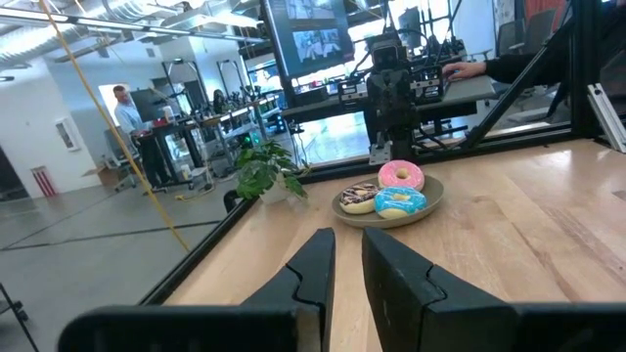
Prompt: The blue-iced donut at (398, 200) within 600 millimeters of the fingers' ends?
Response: Yes

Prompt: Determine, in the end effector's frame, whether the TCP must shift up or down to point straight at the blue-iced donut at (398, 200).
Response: Down

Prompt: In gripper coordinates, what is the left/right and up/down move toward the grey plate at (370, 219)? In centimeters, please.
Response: 8 centimeters to the right, then 18 centimeters down

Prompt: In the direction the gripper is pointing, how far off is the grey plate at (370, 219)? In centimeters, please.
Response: Approximately 37 centimeters

